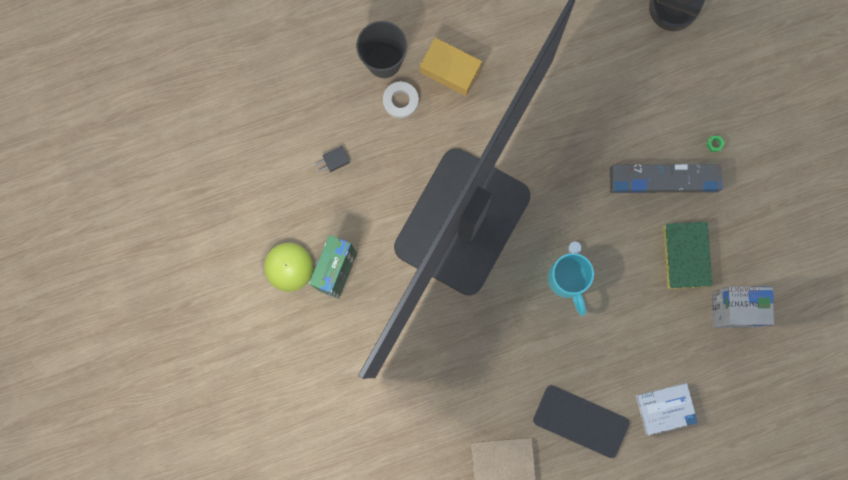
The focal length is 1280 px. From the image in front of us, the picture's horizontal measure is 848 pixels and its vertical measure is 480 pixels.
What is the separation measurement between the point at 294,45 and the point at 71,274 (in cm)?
55.8

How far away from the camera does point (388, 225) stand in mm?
2224

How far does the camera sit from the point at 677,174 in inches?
86.36

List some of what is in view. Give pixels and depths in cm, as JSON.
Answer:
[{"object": "monitor", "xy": [439, 197], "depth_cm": 221.8}, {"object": "phone", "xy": [581, 421], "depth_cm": 217.7}]

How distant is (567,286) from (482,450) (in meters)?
0.32

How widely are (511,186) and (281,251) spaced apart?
0.41m

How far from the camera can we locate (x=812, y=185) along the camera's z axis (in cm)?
222.5

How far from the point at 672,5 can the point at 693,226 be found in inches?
14.81

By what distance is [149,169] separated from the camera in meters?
2.24

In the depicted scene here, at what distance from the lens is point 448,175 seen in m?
2.22

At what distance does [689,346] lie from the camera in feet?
7.21

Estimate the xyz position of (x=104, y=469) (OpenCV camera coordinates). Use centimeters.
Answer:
(-54.6, 39.2, 218.4)

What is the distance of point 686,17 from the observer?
222.2 cm

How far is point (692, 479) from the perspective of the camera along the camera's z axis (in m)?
2.17

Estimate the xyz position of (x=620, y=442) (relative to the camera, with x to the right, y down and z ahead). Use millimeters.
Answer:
(334, 344, 2173)
